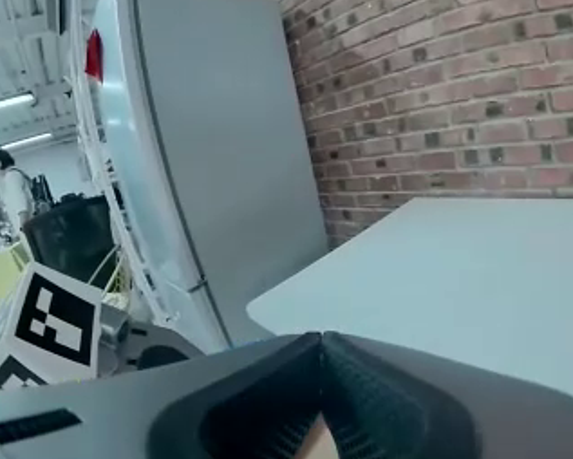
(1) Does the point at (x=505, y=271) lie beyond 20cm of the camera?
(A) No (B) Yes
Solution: B
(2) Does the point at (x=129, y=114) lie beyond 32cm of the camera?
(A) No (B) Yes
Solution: B
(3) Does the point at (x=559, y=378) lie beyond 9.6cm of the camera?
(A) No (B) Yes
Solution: B
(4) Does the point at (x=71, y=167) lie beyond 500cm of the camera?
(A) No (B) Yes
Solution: B
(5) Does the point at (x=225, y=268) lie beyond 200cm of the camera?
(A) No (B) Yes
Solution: A
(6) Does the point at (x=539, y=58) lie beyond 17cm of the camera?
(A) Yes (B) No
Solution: A
